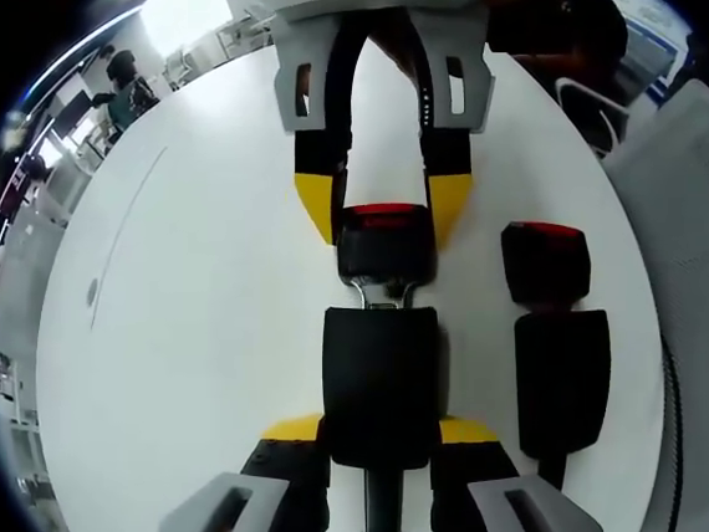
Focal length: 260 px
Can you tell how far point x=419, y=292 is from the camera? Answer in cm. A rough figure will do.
Maybe 14 centimeters.
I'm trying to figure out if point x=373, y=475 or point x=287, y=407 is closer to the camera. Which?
Point x=373, y=475 is closer.
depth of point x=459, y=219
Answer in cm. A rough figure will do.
The depth is 16 centimeters.
